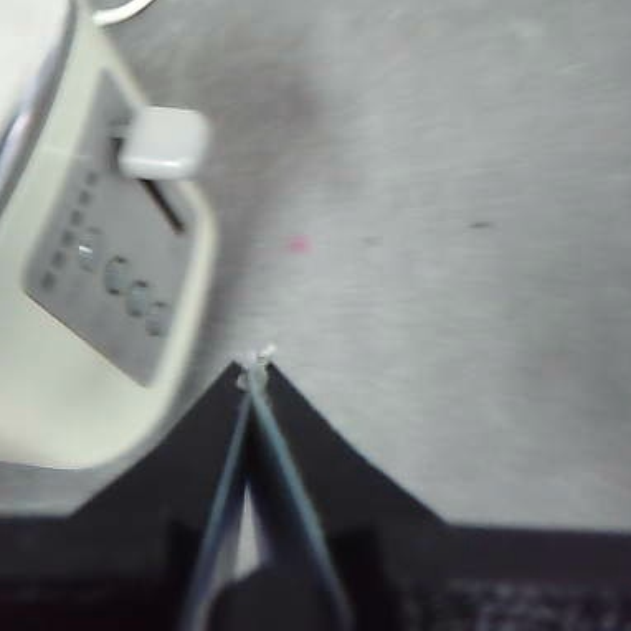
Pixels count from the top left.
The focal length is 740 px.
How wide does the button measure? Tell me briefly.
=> A grasp on the button requires a jaw opening of about 30 millimeters.
